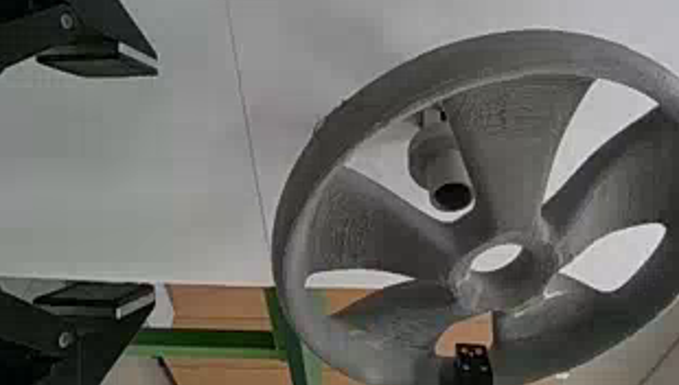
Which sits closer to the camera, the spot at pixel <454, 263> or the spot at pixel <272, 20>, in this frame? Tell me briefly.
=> I'd say the spot at pixel <454, 263>.
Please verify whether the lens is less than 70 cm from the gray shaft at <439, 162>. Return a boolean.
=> true
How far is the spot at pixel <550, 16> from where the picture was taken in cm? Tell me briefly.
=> Roughly 39.9 cm from the viewpoint.
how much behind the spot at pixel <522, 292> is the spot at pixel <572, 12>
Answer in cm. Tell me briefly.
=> Depth difference is 7.8 cm.
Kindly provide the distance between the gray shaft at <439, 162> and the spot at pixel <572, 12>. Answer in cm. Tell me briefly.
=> My estimate is 17.5 cm.
